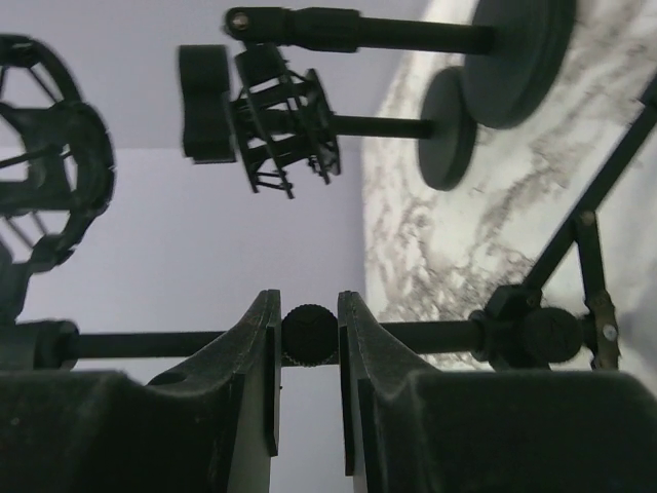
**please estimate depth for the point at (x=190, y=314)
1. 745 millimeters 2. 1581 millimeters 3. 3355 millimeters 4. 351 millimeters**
1

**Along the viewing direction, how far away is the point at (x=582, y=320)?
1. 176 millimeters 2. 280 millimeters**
1

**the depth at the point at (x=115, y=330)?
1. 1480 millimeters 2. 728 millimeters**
2

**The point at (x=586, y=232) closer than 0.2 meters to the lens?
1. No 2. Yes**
2

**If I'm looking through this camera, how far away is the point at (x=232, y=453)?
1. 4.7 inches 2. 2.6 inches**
2

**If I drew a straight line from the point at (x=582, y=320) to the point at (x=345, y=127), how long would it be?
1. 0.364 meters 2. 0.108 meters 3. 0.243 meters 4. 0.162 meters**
3

